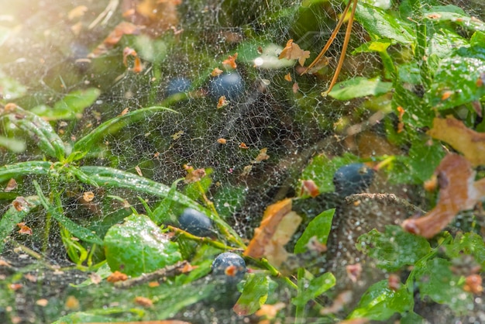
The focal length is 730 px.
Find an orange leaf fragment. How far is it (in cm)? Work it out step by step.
Pixel: (274, 232)
Edge pixels: (261, 256), (290, 199)
Apparent size = sqrt((290 - 261)^2 + (256 - 199)^2) = 64 px
Real size ≈ 1.3 cm
Distance from the camera = focal length * real size / apparent size = 730 * 1.3 / 64 = 14.8 cm
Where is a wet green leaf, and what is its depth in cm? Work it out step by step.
Pixel: (112, 129)
Edge pixels: (73, 149), (168, 108)
Apparent size = sqrt((168 - 73)^2 + (149 - 108)^2) = 103 px
Real size ≈ 2.6 cm
Distance from the camera = focal length * real size / apparent size = 730 * 2.6 / 103 = 18.4 cm
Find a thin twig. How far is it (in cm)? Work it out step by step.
Pixel: (386, 201)
Edge pixels: (345, 197), (425, 211)
Apparent size = sqrt((425 - 345)^2 + (211 - 197)^2) = 81 px
Real size ≈ 1.8 cm
Distance from the camera = focal length * real size / apparent size = 730 * 1.8 / 81 = 16.2 cm
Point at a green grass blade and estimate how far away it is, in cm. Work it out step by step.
Pixel: (151, 189)
Edge pixels: (80, 167), (242, 243)
Apparent size = sqrt((242 - 80)^2 + (243 - 167)^2) = 179 px
Real size ≈ 4.1 cm
Distance from the camera = focal length * real size / apparent size = 730 * 4.1 / 179 = 16.7 cm
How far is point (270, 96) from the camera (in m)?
0.17
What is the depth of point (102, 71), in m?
0.22
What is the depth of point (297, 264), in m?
0.15
